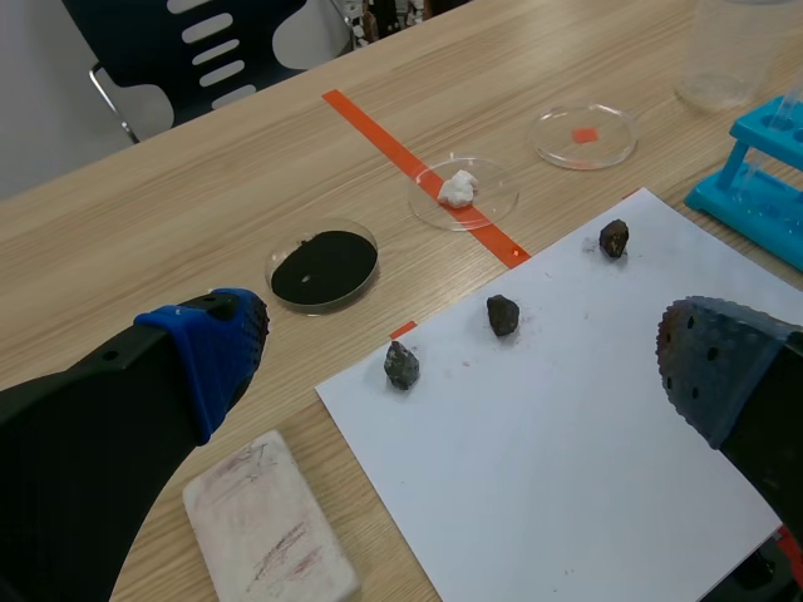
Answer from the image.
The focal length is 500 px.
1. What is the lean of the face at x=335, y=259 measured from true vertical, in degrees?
86 degrees.
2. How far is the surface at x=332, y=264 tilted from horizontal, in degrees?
3 degrees.
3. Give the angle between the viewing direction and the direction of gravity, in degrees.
39 degrees.
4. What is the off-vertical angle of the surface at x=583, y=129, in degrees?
90 degrees.
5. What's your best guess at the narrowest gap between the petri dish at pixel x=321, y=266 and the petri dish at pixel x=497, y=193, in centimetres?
4.5 centimetres.
